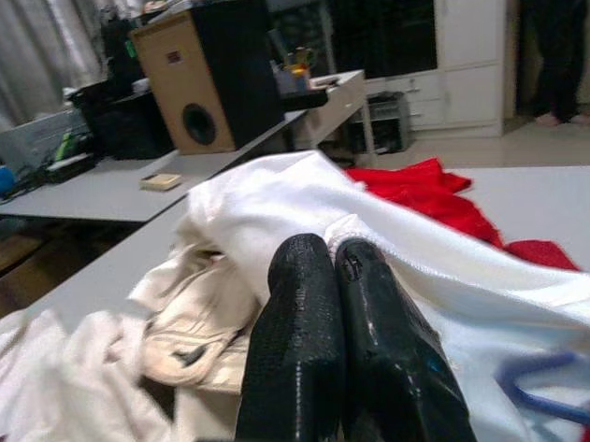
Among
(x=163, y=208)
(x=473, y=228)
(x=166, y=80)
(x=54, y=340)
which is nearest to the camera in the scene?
(x=473, y=228)

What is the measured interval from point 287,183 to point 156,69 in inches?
35.18

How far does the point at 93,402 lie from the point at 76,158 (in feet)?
3.78

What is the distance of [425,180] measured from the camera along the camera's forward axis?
0.50 metres

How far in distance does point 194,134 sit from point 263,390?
3.364ft

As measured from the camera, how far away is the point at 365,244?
0.279 ft

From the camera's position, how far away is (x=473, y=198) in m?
0.52

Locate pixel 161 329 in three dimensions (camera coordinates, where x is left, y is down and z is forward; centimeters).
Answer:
(9.0, 7.4, 25.6)

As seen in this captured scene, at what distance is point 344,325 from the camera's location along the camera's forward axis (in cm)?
6.6

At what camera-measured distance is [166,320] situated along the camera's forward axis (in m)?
0.26

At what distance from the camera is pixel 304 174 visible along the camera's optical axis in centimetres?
22.7

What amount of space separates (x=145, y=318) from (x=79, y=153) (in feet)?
3.81

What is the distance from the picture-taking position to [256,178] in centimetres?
23.8

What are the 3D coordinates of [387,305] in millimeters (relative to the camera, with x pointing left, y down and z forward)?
(-16, 15, 66)

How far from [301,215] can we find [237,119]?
822 mm

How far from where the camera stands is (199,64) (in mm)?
889

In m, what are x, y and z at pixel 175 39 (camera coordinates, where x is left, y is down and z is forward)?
(0.279, -0.422, 0.885)

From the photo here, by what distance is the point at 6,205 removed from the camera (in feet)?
3.48

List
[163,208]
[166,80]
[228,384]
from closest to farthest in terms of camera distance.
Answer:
[228,384], [163,208], [166,80]

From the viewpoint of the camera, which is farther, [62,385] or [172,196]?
[172,196]

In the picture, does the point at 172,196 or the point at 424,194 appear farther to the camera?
the point at 172,196

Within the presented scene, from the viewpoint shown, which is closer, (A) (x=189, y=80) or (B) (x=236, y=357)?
(B) (x=236, y=357)

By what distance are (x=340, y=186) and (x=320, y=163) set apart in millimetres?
34
